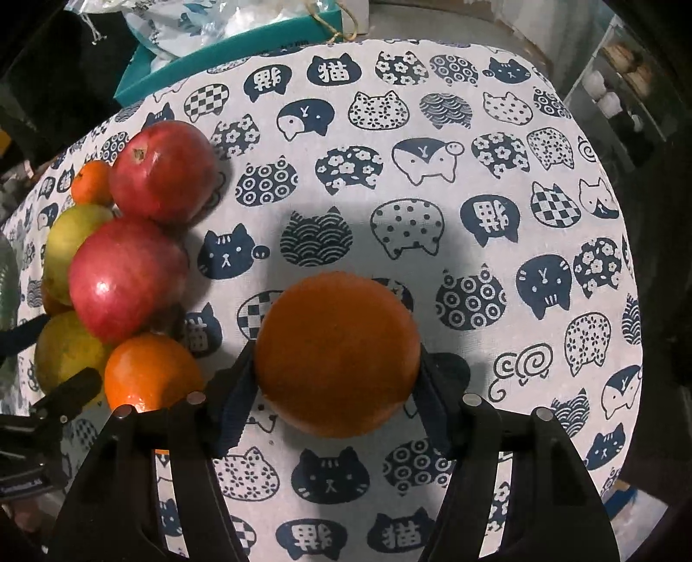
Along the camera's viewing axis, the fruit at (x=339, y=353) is 8.2cm out.
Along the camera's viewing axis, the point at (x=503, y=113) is 14.1cm out.
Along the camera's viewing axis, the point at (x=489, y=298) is 12.8cm out.
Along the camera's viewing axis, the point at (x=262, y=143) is 16.2cm out.
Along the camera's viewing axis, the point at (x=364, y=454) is 11.8cm out.
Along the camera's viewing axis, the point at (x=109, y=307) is 8.7cm out.
